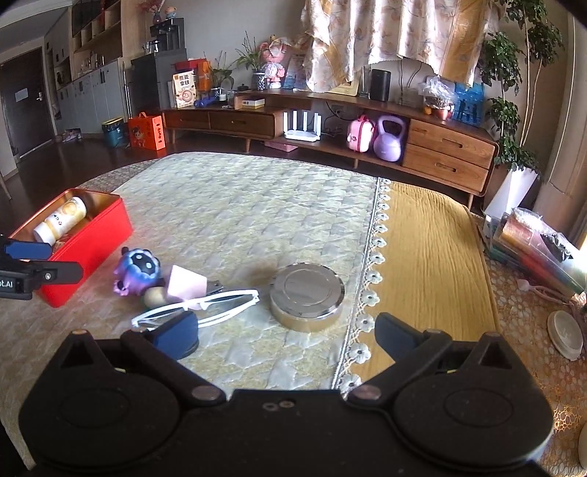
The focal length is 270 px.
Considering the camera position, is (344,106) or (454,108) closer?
(454,108)

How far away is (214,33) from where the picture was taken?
1705 millimetres

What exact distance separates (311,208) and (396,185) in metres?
0.205

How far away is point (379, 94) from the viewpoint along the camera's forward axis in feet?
4.736

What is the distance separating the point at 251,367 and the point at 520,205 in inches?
68.98

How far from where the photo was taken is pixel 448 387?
0.170ft

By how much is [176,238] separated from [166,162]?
300mm

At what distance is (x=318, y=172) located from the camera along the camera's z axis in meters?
0.531

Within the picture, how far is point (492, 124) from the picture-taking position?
116.9 centimetres

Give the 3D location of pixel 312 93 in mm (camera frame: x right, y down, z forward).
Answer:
(164, -1035, 1585)

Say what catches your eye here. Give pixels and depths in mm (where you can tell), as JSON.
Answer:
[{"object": "purple round toy", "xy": [137, 269], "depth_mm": 258}, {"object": "yellow cloth", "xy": [429, 235], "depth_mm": 381}, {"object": "round metal tin", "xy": [306, 295], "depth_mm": 259}, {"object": "white lid", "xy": [565, 334]}, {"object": "red tin box", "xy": [98, 235], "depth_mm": 309}, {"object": "pink block", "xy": [185, 282], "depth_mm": 269}]

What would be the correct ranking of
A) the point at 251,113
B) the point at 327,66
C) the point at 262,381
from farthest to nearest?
the point at 251,113 > the point at 327,66 > the point at 262,381

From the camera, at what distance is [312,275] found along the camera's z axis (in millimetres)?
280

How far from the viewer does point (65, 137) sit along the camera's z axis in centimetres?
312.1

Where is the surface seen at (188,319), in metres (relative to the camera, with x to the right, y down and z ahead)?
(-0.043, 0.030, 0.110)

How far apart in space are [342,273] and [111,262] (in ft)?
1.020

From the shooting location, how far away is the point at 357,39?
1257 millimetres

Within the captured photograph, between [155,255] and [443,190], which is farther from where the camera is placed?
[443,190]
